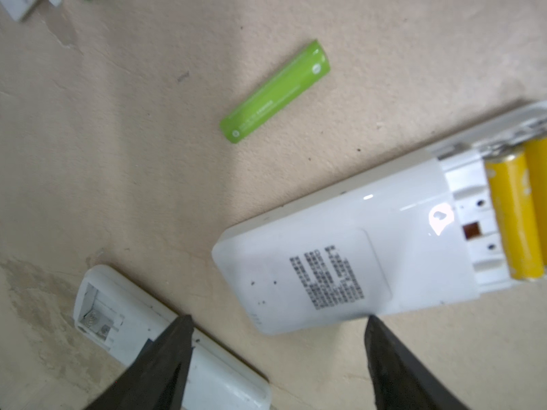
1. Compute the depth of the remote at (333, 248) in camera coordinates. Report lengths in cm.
about 8.4cm
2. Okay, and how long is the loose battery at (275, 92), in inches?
about 1.7in
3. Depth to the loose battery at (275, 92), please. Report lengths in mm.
about 77mm
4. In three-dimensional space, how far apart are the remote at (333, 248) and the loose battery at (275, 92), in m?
about 0.056m
